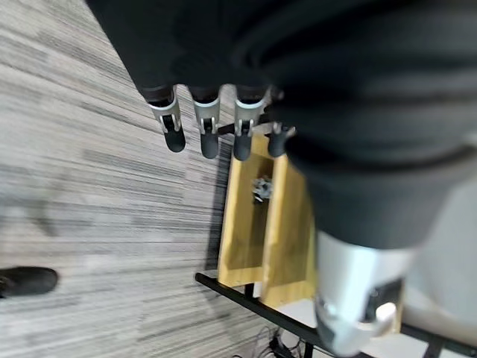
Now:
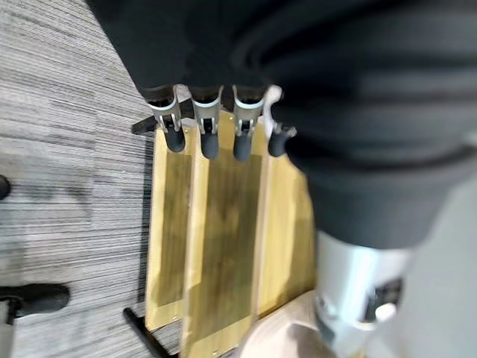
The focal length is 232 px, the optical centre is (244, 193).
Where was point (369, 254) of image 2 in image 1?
on the gripper
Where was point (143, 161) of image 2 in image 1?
[218, 158]
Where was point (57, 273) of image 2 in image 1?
[157, 234]
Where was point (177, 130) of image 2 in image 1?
on the gripper
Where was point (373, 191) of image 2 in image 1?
on the gripper
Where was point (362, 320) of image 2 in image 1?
on the gripper
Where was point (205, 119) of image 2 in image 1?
on the gripper
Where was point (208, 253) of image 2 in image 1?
[282, 220]
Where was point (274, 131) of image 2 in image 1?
on the gripper
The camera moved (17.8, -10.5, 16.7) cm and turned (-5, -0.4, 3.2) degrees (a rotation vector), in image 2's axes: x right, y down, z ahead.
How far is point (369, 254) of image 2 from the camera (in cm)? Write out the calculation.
Same point in image 1: it moves with the camera, so can't triangulate
Estimated depth ≈ 7.7 cm
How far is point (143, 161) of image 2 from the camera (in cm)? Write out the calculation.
Same point in image 1: (218, 158)
Lens distortion: small
With the camera's turn undone = (218, 158) rotated by (5, 0.4, -3.2) degrees = (217, 139)
Parallax in x = 217 - 143 = 74 px
Pixels from centre = 217 - 244 = -27 px
Depth = (focal length * move right - pixels from centre * move ahead) / parallax = (232 * 17.8 - (-27) * 16.7) / 74 = (4129.6 - (-450.9)) / 74 = 4580.5 / 74 = 61.9 cm
